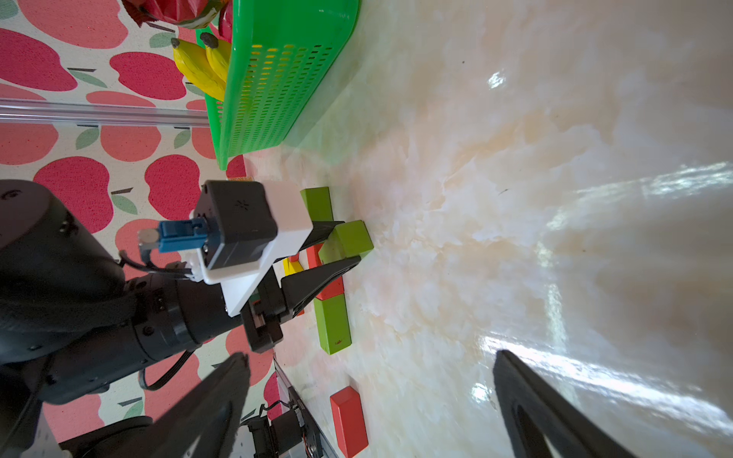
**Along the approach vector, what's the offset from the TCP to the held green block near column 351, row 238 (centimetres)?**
14.4cm.

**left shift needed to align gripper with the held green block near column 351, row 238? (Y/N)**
Y.

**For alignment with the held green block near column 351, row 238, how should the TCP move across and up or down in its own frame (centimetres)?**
1.7cm left, then 3.1cm down.

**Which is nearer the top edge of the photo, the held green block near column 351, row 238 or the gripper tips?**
The held green block near column 351, row 238.

